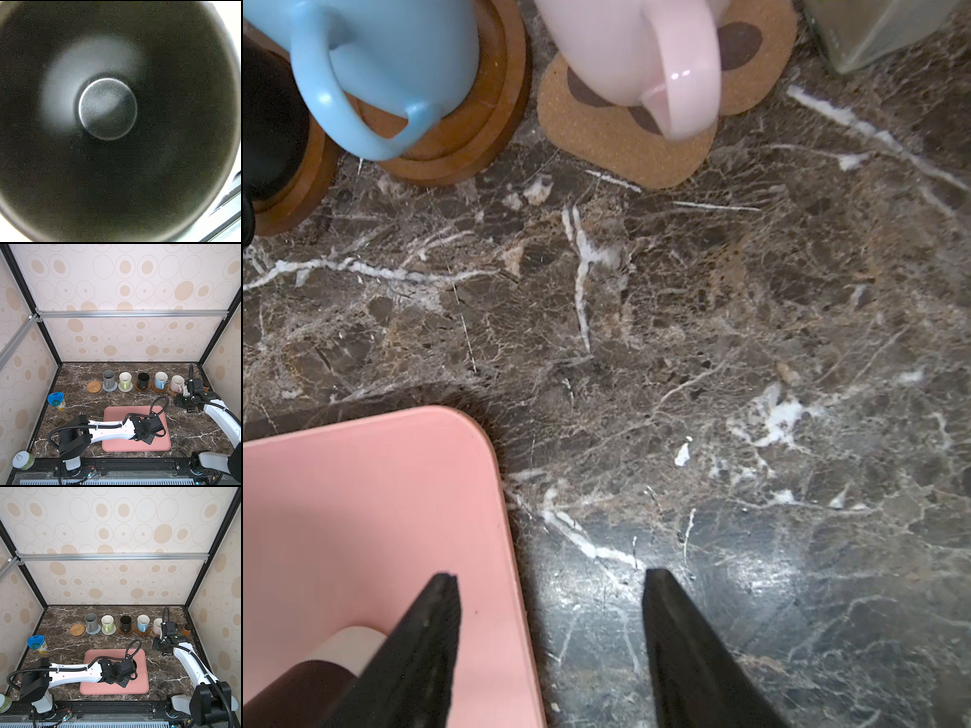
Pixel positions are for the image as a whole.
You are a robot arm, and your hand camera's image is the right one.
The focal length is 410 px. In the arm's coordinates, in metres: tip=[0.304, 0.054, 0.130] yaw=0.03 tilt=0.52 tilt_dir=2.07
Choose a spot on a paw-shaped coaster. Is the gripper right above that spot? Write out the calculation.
Paw-shaped coaster: pixel (605, 151)
Where the gripper would land: (607, 463)
Offset right in the image ≈ 0.001 m
Offset up in the image ≈ 0.147 m
Image right, in the arm's axes = (cos(yaw), sin(yaw)) = (cos(0.03), sin(0.03)) = (1.000, 0.030)
Image up, in the arm's axes = (-sin(yaw), cos(yaw)) = (-0.030, 1.000)
Move = offset right * image right + offset up * image up = 0.001 * (1.000, 0.030) + 0.147 * (-0.030, 1.000) = (-0.003, 0.147) m
Target = tip + move = (0.304, 0.054) + (-0.003, 0.147) = (0.301, 0.201) m
Distance to move = sqrt((-0.003)^2 + 0.147^2) = 0.147 m
Lined up (within 0.02 m)? 0.147 >= 0.02, so no
